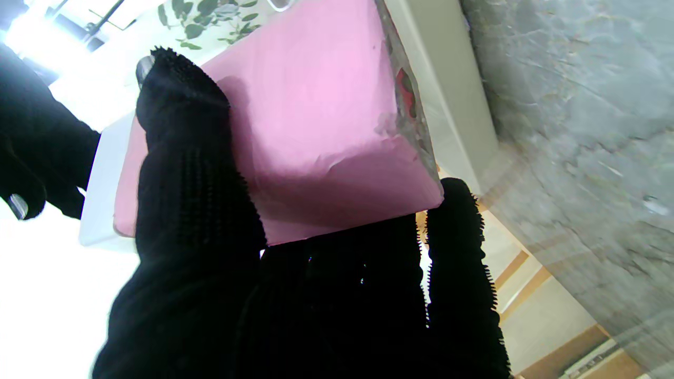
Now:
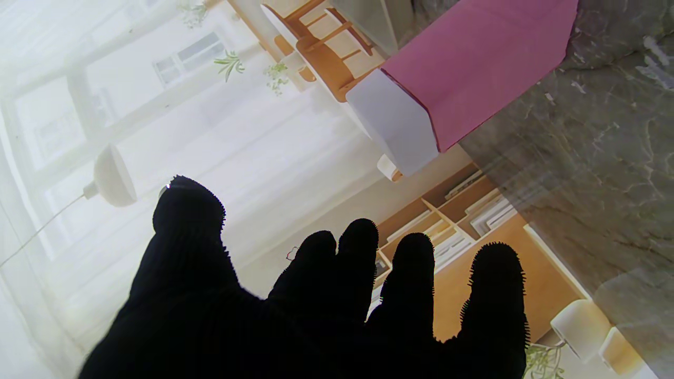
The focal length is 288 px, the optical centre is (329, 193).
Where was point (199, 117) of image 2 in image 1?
hidden
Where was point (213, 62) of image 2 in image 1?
hidden
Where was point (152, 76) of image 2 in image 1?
hidden
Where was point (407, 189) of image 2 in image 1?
hidden
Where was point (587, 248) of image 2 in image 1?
out of view
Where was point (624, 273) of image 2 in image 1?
out of view
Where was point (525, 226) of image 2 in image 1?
out of view
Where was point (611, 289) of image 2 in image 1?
out of view
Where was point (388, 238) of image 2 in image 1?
out of view
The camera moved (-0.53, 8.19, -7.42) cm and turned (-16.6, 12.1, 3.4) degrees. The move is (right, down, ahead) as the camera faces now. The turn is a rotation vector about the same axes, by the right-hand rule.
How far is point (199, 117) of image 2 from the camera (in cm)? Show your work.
In image 1: hidden, so can't triangulate
Depth ≈ 55.8 cm
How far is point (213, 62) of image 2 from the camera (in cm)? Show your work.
In image 1: hidden, so can't triangulate
Depth ≈ 59.6 cm
